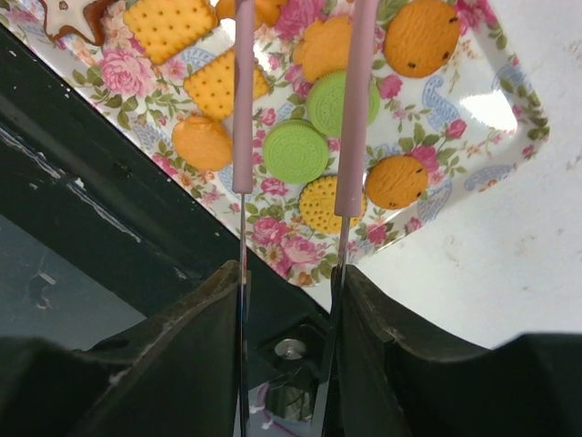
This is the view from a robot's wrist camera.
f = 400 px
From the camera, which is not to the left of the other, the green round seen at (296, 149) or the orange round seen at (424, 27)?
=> the orange round
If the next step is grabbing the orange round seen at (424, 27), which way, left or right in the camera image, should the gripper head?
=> right
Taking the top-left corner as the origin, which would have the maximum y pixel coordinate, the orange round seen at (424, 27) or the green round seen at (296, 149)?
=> the green round
